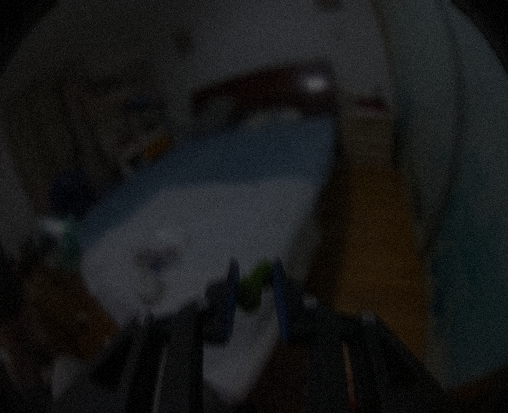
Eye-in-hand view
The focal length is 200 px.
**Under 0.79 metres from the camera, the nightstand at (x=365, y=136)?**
No.

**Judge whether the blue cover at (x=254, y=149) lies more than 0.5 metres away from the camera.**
Yes.

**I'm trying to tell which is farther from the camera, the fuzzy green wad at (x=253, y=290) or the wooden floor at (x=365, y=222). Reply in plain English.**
The wooden floor is further.

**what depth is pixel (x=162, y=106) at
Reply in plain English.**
I'd estimate 2.47 metres.

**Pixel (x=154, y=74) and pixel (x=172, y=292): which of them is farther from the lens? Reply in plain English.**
pixel (x=154, y=74)

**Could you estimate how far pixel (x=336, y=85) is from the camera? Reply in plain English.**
Close to 1.50 metres.

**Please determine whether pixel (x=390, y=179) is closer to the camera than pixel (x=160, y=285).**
No.

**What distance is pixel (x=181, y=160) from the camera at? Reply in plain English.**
Maybe 1.49 metres.

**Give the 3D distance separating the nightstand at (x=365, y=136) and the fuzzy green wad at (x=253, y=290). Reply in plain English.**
Approximately 1.82 metres.

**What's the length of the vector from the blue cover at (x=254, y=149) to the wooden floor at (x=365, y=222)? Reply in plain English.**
That's roughly 0.84 metres.

